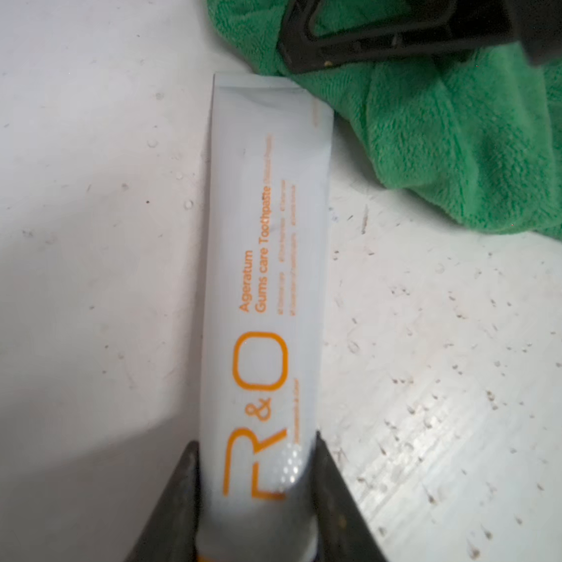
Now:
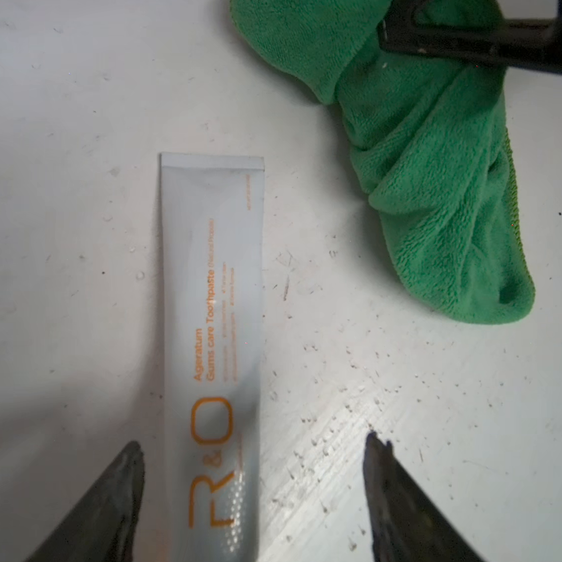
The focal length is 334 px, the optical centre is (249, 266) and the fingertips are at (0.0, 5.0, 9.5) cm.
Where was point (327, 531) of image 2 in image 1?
[436, 528]
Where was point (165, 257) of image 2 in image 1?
[216, 179]
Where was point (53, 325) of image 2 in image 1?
[93, 257]
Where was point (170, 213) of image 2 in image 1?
[221, 134]
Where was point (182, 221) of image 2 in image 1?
[233, 140]
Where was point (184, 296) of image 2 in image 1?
[233, 218]
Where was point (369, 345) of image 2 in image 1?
[481, 291]
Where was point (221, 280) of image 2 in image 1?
[279, 197]
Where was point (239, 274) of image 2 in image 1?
[302, 193]
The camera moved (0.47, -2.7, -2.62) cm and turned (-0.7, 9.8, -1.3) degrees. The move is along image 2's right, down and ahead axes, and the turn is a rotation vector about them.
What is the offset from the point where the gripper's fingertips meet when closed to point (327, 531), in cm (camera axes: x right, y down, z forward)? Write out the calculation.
Match in image 1: (436, 528)
Lens distortion: small
With the camera's turn undone = (436, 528) rotated by (0.7, -9.8, 1.3) degrees = (360, 506)
Parallax in x = 360 - 327 = 33 px
Pixels from centre = 360 - 249 = 111 px
Depth = (focal length * move right - pixels from centre * move ahead) / parallax = (334 * 0.47 - 111 * (-2.62)) / 33 = (156.98 - (-290.82)) / 33 = 447.8 / 33 = 13.6 cm
Right of the camera: about 3.2 cm
Down from the camera: about 10.2 cm
From the fingertips = (right, down, depth) - fingertips = (3.2, 10.2, 13.6) - (0.0, 5.0, 9.5) = (3.2, 5.2, 4.1) cm
Between the fingers? no
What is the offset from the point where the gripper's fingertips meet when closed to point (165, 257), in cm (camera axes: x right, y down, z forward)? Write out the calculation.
Match in image 1: (216, 179)
Lens distortion: small
With the camera's turn undone = (216, 179) rotated by (0.7, -9.8, 1.3) degrees = (159, 170)
Parallax in y = 170 - 257 = -87 px
Pixels from centre = 170 - 266 = -96 px
Depth = (focal length * move down - pixels from centre * move ahead) / parallax = (334 * (-2.7) - (-96) * (-2.62)) / (-87) = (-901.8 - 251.52) / (-87) = -1153.32 / (-87) = 13.3 cm
Right of the camera = (x - centre x) * depth / focal length = (165 - 249) * 13.3 / 334 = -3.3 cm
Down from the camera = (y - centre y) * depth / focal length = (257 - 266) * 13.3 / 334 = -0.4 cm
From the fingertips = (right, down, depth) - fingertips = (-3.3, -0.4, 13.3) - (0.0, 5.0, 9.5) = (-3.3, -5.4, 3.8) cm
Between the fingers? no
